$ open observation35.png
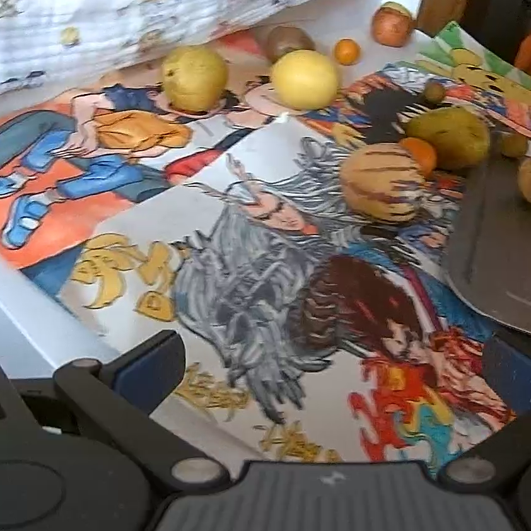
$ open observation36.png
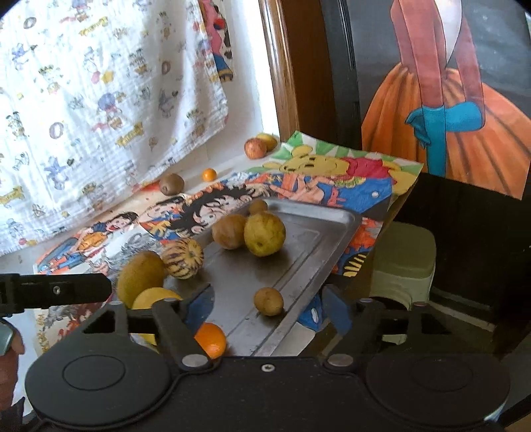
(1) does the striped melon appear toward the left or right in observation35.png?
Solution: right
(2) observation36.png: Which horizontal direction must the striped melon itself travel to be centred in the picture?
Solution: right
